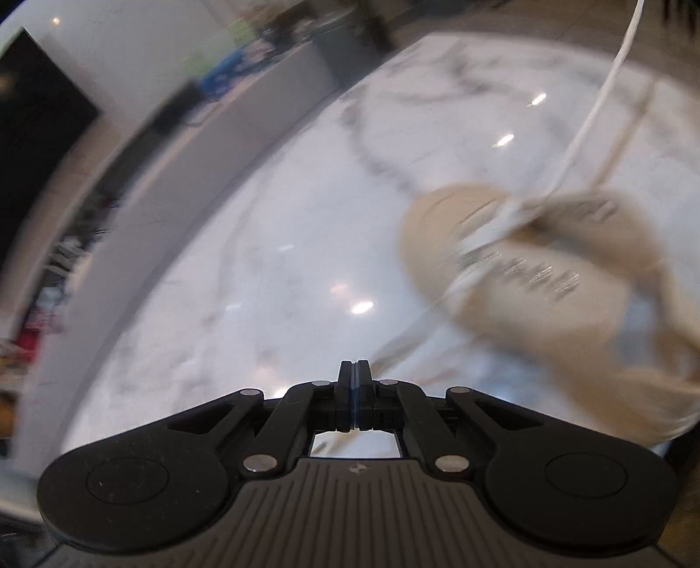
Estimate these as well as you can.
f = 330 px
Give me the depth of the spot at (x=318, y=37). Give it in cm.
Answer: about 109.1 centimetres
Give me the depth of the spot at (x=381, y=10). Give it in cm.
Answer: about 151.0 centimetres
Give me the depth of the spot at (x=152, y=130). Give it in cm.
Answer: about 121.5 centimetres
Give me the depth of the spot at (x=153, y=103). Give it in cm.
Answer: about 111.0 centimetres
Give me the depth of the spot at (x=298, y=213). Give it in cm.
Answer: about 37.2 centimetres
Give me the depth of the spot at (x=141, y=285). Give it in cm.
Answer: about 127.4 centimetres
